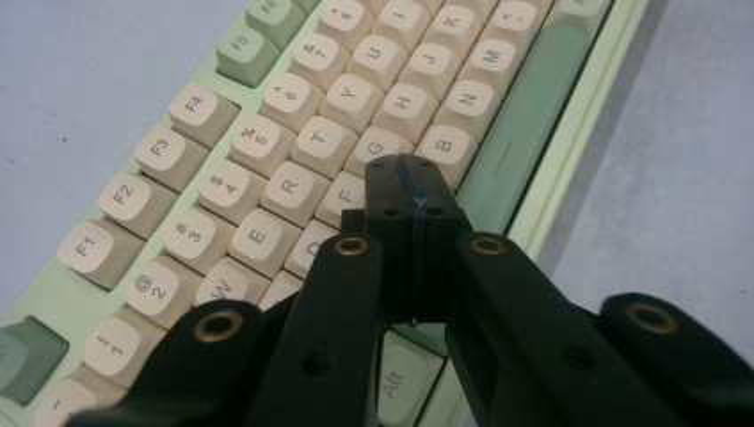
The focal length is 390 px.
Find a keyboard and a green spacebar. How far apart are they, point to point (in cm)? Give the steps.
Keyboard: pixel (336, 84), depth ≈ 13.3 cm
Green spacebar: pixel (495, 182), depth ≈ 11.5 cm
Offset in the image plane ≈ 6.0 cm
Depth offset = 13.3 − 11.5 = 1.8 cm
Distance = √(offset in the image plane² + depth offset²) = √(6.0² + 1.8²) = 6.3 cm
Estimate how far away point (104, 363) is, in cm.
10.8
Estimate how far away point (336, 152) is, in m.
0.126
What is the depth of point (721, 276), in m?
0.122
